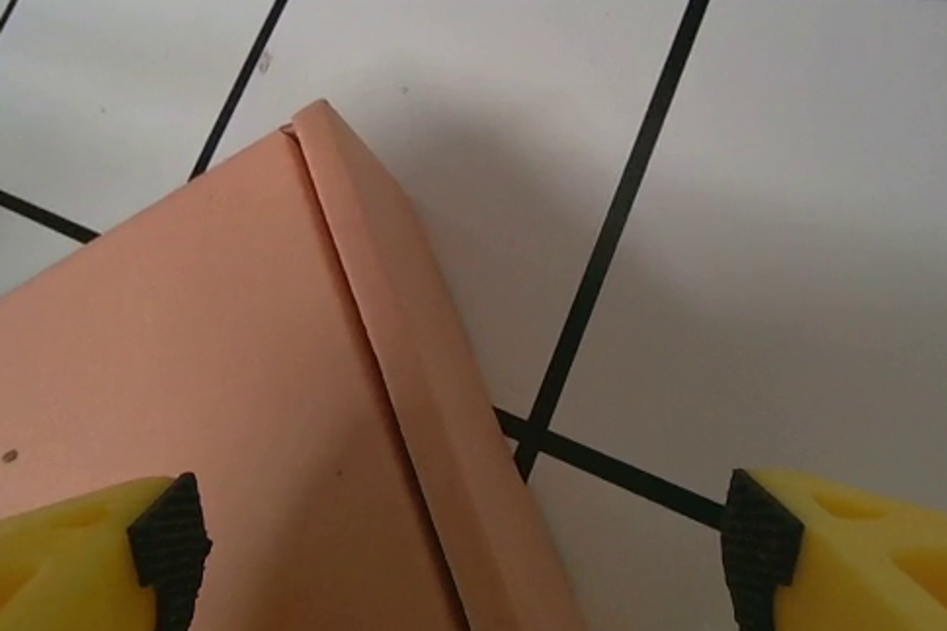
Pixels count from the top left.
1. The box at (x=194, y=420) sideways from the fingers: how far? Measure in m.
Left: 0.040 meters
2. Approach-axis distance from fingertips to the box at (x=194, y=420), please. Measure in m.
0.023 meters
